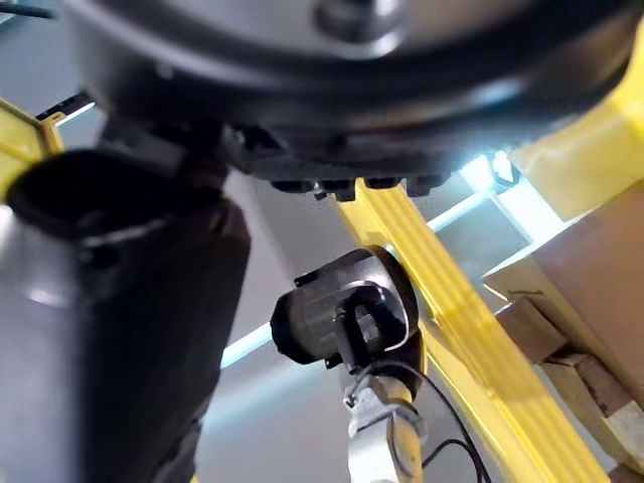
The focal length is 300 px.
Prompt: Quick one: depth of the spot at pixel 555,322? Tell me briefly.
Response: Somewhere near 546 millimeters.

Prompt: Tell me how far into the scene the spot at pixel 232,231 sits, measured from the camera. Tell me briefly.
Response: I'd estimate 58 millimeters.

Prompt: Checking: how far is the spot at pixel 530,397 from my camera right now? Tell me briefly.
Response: Looks like 298 millimeters.

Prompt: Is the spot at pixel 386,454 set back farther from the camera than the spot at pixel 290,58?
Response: yes

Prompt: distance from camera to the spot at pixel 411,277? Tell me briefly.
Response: Approximately 339 millimeters.

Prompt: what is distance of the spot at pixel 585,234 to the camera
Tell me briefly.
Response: I'd estimate 512 millimeters.

